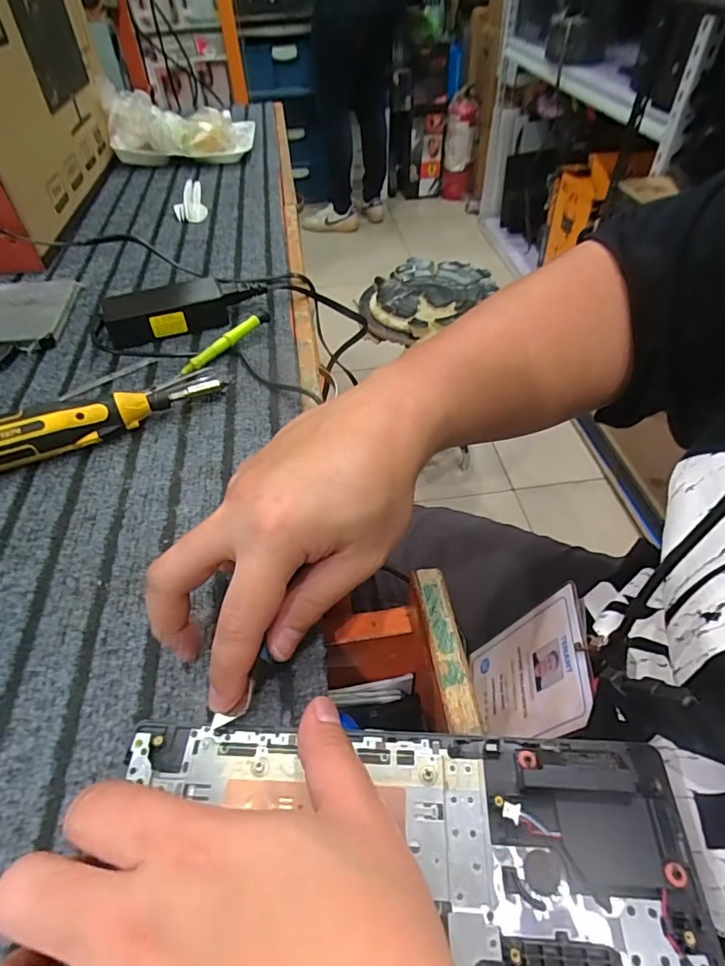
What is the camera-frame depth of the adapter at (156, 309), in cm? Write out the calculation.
Edge pixels: (104, 326), (225, 299)
Actual size across the view ≈ 11.6 cm
Size in pixels = √((225 − 104)² + (326 − 299)²) = 124 px
Focal length ≈ 500 px
Depth = focal length × actual size / size in pixels = 500 × 11.6 / 124 = 46.8 cm
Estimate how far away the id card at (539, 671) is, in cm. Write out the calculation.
Edge pixels: (567, 584), (566, 735)
Actual size across the view ≈ 10.8 cm
Size in pixels = √((567 − 566)² + (735 − 584)²) = 151 px
Depth = focal length × actual size / size in pixels = 500 × 10.8 / 151 = 35.8 cm
